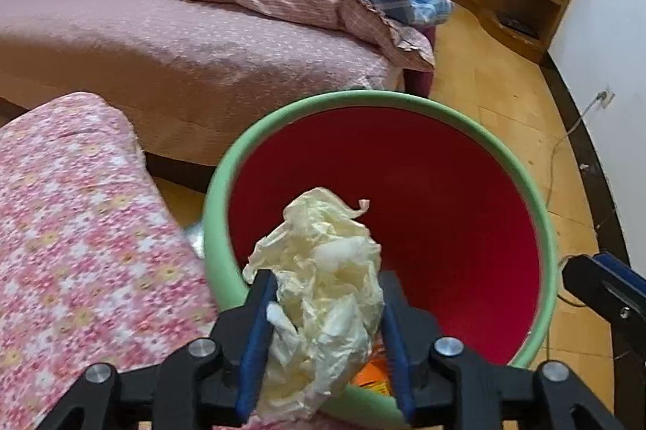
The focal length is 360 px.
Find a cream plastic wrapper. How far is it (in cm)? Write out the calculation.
Pixel: (324, 259)
Edge pixels: (269, 306), (382, 295)
Span in pixels = sqrt((382 - 269)**2 + (306 - 295)**2) = 114 px
Physical span ~ 3.4 cm
Depth = focal length * physical span / span in pixels = 360 * 3.4 / 114 = 10.7 cm
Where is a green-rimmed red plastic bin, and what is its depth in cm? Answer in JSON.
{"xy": [457, 217], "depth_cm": 32.2}
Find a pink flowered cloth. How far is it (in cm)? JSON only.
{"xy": [62, 256], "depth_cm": 18.1}
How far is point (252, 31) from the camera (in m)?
0.604
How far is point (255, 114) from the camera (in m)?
0.618
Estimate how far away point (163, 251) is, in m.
0.197
